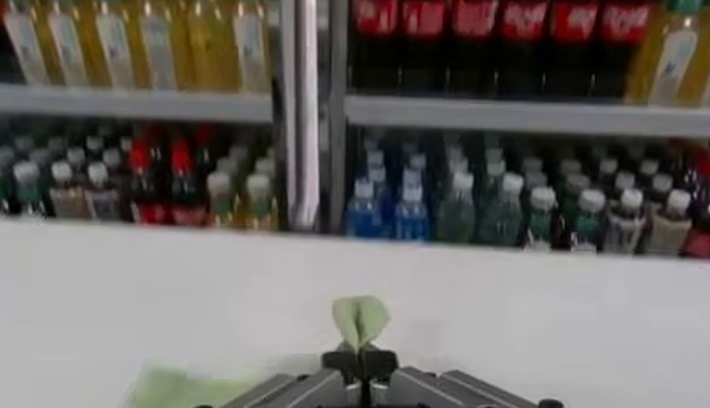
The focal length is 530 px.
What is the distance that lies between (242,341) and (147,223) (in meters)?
0.756

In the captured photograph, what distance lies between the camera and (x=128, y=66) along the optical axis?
0.845m

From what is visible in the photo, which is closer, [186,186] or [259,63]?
[259,63]

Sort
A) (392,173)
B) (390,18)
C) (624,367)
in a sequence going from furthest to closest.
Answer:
(392,173)
(390,18)
(624,367)

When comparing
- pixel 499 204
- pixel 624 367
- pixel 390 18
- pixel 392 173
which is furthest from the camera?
pixel 392 173

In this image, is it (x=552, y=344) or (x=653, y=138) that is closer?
(x=552, y=344)

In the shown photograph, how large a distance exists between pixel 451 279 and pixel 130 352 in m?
0.173

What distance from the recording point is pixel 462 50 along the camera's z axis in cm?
80.7

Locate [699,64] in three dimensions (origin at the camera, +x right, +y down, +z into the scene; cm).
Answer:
(49.8, -20.0, 78.6)

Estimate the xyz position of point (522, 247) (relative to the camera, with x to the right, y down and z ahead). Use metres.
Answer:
(0.287, 0.075, 0.911)

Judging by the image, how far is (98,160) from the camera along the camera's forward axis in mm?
1005

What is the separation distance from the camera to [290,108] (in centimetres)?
72.3

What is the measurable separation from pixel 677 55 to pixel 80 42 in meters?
0.891

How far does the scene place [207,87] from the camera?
857 millimetres

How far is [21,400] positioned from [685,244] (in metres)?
0.961

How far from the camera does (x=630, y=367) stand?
244 mm

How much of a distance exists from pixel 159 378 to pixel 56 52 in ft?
2.622

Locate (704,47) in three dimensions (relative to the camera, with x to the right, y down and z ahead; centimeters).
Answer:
(49.6, -22.1, 77.3)

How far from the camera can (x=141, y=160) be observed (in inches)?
36.35

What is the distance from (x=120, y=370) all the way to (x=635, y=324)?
256 mm

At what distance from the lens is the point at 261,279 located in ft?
0.972

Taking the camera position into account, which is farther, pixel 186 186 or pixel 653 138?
pixel 653 138

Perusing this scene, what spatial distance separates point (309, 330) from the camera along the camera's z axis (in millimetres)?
261
